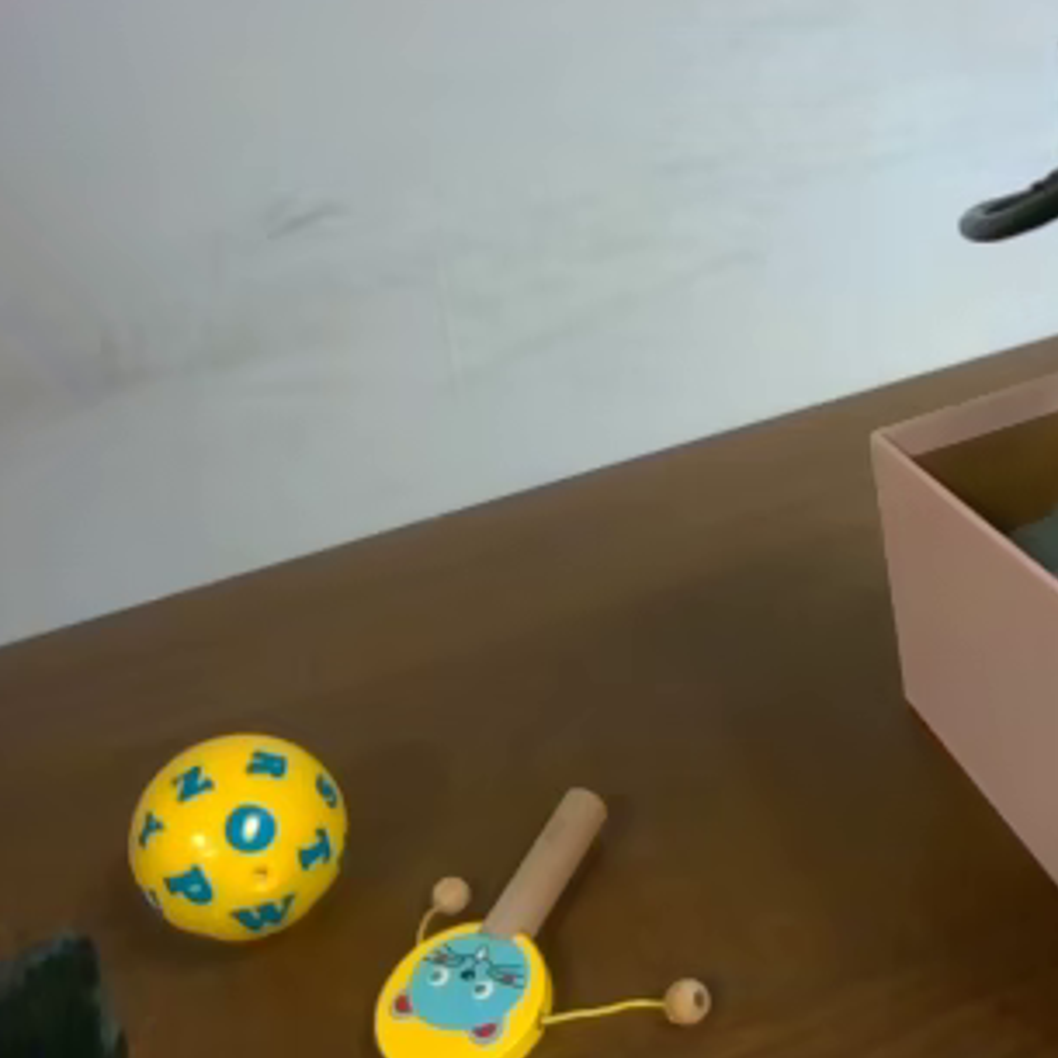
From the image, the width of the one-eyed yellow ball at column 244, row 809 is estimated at 6 cm.
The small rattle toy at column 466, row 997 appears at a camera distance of 31 cm.
